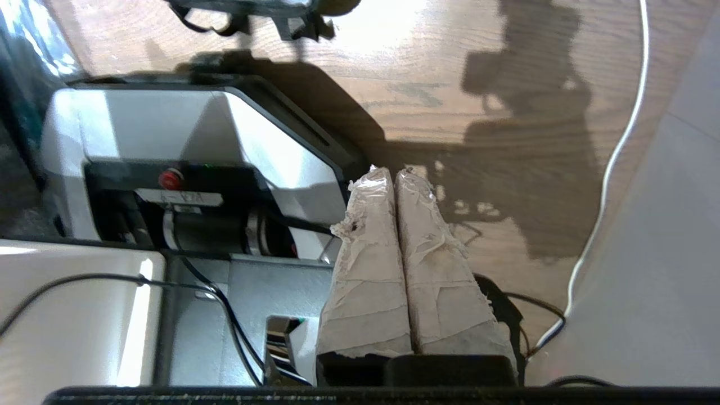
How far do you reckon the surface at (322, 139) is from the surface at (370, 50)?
~21.7 centimetres
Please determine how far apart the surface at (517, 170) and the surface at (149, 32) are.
~70.6 centimetres
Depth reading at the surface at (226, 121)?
~43.1 centimetres
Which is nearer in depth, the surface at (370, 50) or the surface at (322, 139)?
the surface at (322, 139)
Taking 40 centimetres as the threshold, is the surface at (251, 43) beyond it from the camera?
yes
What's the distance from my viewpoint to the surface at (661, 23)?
~51.2 centimetres
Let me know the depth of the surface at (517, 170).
~65.6 centimetres
